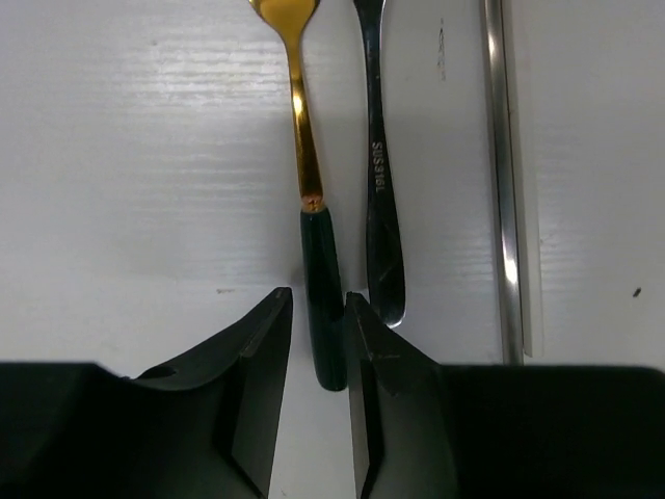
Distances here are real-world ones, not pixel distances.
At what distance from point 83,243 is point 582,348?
0.664 ft

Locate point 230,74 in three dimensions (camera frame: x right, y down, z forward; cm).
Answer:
(-3.1, -5.5, 12.4)

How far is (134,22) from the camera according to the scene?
119 mm

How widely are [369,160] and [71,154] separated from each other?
0.331ft

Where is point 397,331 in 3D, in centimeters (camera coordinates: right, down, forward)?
(2.6, 3.2, 16.6)

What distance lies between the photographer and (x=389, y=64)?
0.12m

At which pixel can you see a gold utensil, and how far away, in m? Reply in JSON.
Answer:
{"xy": [322, 291], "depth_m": 0.151}

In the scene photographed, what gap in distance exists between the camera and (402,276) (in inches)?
5.85

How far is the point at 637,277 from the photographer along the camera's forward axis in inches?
5.95

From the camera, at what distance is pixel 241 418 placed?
0.07 meters

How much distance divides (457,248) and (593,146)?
5.4cm

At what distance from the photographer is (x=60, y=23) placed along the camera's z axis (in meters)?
0.12

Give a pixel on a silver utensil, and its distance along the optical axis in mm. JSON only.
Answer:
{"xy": [381, 208], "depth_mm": 138}

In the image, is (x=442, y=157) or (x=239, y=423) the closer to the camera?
(x=239, y=423)

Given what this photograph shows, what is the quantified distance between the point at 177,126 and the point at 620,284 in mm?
169

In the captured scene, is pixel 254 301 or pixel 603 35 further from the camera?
pixel 254 301

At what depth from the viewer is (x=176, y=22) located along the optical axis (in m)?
0.12

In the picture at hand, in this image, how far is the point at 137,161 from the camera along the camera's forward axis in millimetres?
138

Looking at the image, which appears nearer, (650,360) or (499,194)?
(499,194)
